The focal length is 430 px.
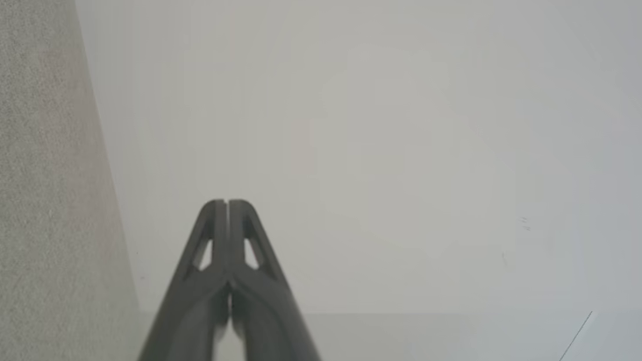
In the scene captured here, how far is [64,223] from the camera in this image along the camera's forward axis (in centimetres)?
28.2

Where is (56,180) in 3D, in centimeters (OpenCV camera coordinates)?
(-18.3, 0.2, 27.1)

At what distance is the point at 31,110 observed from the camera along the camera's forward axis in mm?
233

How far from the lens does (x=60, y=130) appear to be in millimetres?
278

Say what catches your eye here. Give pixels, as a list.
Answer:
- pale wall (419, 58)

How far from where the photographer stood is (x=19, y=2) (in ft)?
0.730

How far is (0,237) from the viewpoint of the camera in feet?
0.667

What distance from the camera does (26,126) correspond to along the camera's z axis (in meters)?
0.229

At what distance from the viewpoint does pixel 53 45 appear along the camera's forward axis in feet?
0.886

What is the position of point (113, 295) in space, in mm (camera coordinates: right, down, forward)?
(-200, 114, 398)

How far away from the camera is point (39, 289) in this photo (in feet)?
0.800
